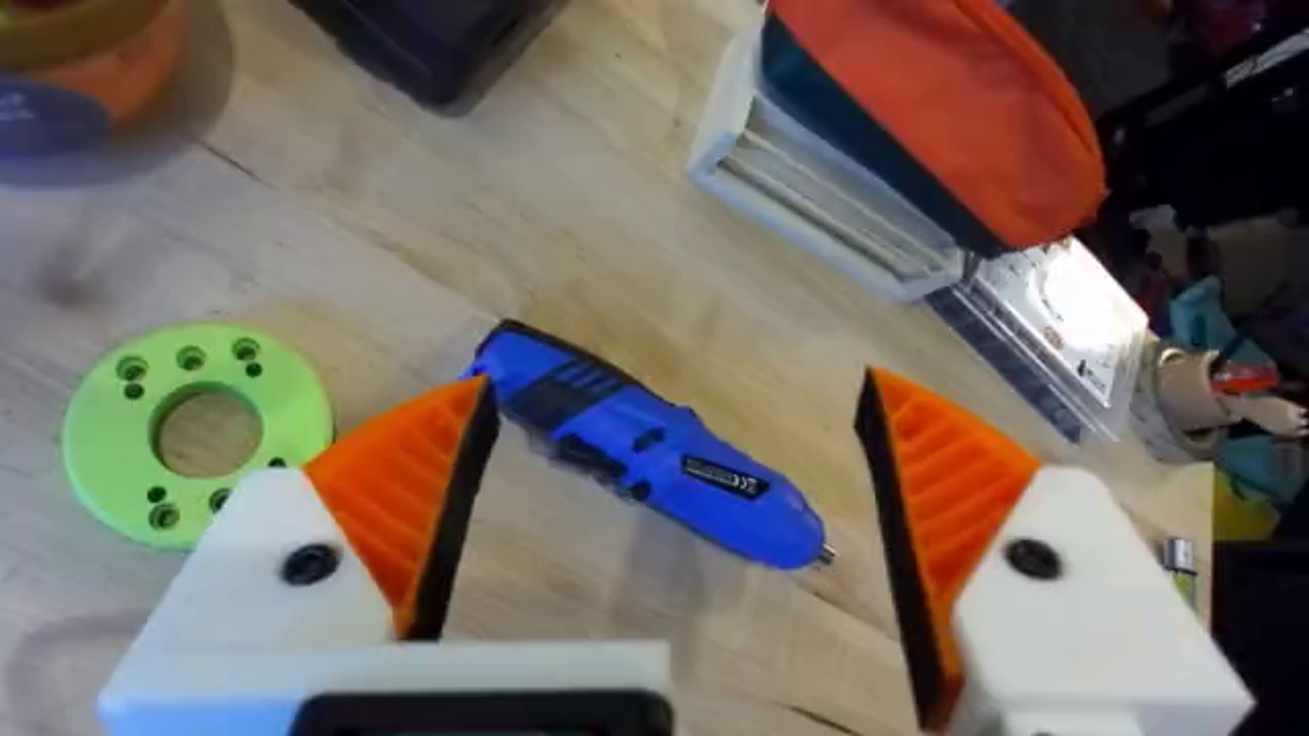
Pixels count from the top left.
the blue screwdriver real width (cm) ... 5.0
the blue screwdriver major axis length (cm) ... 20.2
